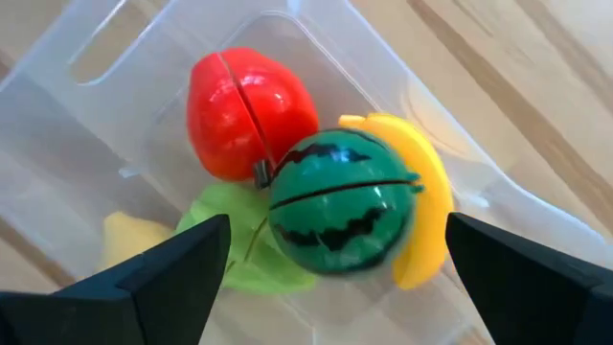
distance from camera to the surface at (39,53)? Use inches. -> 7.0 in
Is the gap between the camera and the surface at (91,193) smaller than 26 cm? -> Yes
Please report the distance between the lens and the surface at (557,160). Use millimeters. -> 183 mm
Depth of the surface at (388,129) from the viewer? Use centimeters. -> 14.5 cm
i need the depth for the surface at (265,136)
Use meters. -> 0.129 m
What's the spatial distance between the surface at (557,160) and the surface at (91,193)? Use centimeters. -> 28.1 cm
